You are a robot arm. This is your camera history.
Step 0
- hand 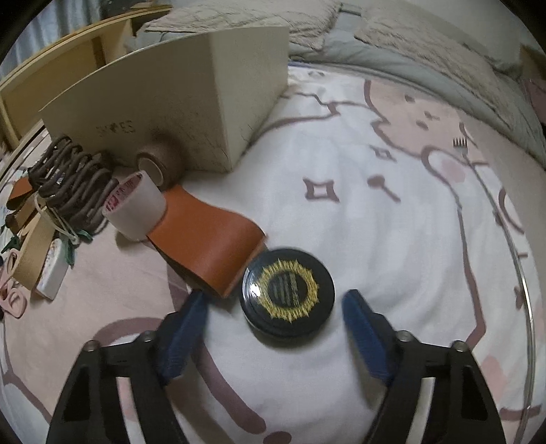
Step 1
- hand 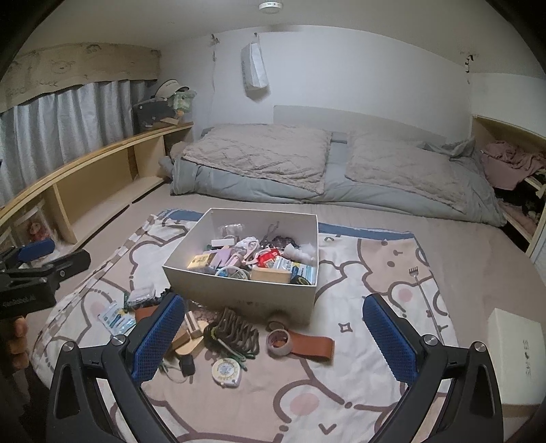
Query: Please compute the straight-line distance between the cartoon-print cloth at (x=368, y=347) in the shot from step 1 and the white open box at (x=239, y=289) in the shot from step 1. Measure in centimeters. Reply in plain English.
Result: Roughly 27.5cm in a straight line.
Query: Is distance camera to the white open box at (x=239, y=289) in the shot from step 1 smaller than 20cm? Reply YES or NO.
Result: NO.
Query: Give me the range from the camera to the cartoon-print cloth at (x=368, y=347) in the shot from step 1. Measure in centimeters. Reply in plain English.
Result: About 33.6cm.
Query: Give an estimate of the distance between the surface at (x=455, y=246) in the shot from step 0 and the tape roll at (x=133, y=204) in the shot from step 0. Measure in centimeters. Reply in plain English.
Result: Best guess: 23.7cm.
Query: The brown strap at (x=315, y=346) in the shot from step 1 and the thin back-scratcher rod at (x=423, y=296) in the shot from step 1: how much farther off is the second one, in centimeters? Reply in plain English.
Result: 8.6cm farther.
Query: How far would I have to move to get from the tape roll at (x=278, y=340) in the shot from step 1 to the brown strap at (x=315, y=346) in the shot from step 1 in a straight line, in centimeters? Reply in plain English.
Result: roughly 7.1cm
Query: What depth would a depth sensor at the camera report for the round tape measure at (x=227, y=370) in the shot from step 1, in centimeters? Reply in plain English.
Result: That's 29.4cm.
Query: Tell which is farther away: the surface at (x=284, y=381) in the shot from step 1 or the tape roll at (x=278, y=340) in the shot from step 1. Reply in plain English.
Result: The tape roll at (x=278, y=340) in the shot from step 1, it's more distant.
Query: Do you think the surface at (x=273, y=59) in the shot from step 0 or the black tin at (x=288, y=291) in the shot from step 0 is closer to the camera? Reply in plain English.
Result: The black tin at (x=288, y=291) in the shot from step 0 is closest.
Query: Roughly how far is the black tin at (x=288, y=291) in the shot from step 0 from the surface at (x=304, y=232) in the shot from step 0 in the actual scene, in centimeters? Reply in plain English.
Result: 4.9cm or so.
